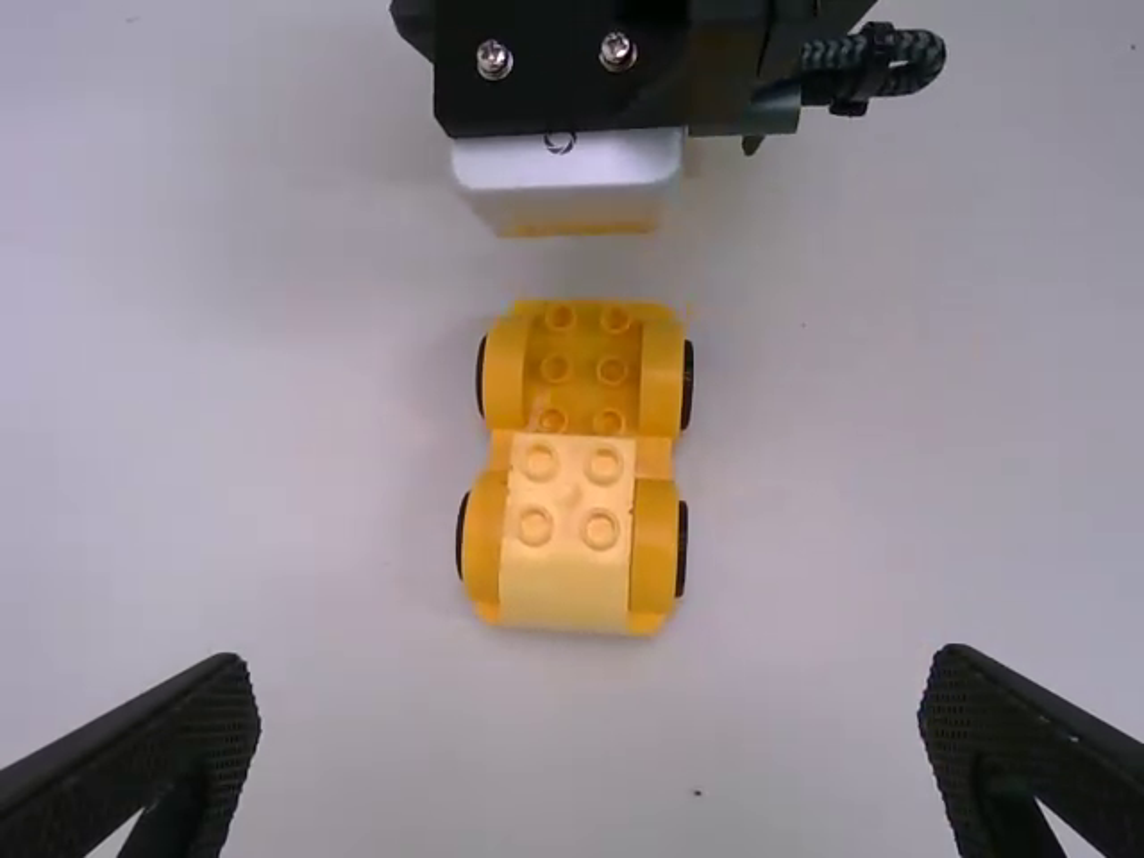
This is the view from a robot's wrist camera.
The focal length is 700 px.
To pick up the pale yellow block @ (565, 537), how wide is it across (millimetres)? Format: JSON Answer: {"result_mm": 32}
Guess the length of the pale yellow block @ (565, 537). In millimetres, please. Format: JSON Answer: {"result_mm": 48}
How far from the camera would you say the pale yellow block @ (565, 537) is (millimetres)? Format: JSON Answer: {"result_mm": 168}
